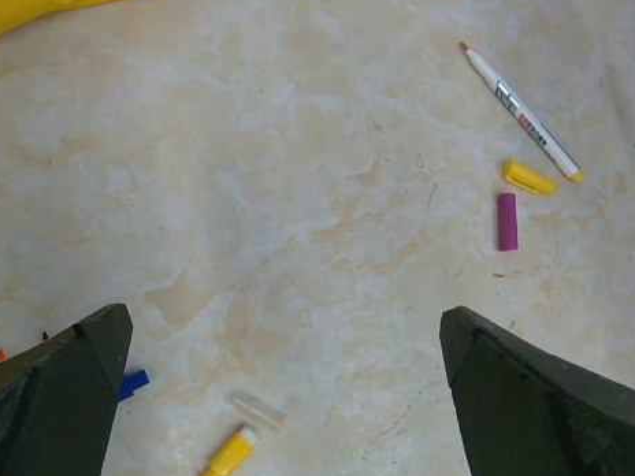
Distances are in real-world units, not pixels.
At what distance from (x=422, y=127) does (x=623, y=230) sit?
0.600 ft

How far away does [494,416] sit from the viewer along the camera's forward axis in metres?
0.113

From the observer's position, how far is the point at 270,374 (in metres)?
0.320

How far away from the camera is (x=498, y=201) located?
390 mm

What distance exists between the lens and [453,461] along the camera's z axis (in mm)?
349

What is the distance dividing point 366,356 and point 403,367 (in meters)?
0.027

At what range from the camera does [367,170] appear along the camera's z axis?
36.4 centimetres

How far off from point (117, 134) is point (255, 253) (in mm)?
110

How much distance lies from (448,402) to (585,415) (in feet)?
0.956

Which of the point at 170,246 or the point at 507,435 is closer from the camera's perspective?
the point at 507,435

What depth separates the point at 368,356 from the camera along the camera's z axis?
13.49 inches

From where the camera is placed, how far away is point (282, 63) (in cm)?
35.6

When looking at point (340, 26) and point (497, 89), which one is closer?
point (340, 26)

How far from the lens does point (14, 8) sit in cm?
27.8

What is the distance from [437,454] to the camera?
1.138ft

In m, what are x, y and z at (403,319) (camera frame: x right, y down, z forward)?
(0.056, 0.054, 0.354)

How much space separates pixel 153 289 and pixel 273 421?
0.349ft

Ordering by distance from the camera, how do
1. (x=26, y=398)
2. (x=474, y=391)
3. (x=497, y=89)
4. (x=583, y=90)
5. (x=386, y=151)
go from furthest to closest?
(x=583, y=90)
(x=497, y=89)
(x=386, y=151)
(x=474, y=391)
(x=26, y=398)

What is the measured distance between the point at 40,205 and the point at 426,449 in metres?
0.280

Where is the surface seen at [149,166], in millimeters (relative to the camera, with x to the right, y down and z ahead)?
(-101, -43, 317)

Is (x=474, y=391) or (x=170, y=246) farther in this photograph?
(x=170, y=246)

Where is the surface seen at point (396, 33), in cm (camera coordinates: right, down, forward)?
(5.6, -14.6, 38.9)

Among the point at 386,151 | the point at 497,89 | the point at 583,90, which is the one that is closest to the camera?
the point at 386,151
